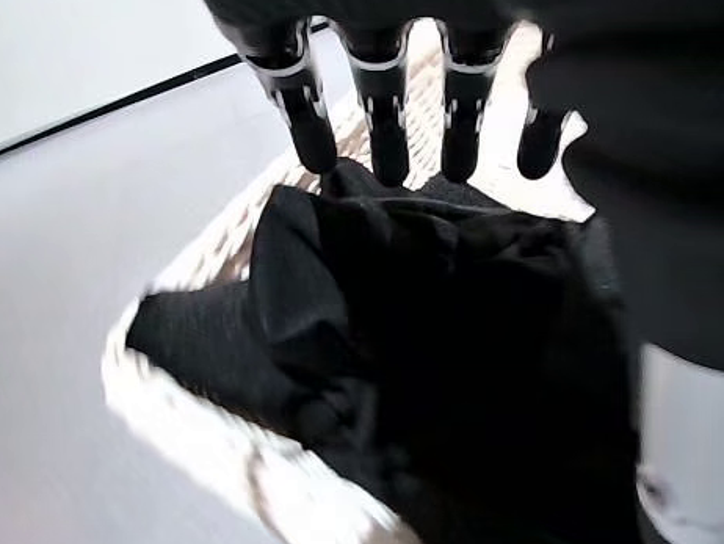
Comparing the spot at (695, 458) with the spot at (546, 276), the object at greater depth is the spot at (546, 276).
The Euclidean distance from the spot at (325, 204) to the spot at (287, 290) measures 3.5 centimetres.
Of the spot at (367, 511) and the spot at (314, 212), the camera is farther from the spot at (314, 212).
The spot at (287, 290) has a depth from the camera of 17.7 centimetres.
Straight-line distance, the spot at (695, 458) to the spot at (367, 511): 10.9 centimetres.
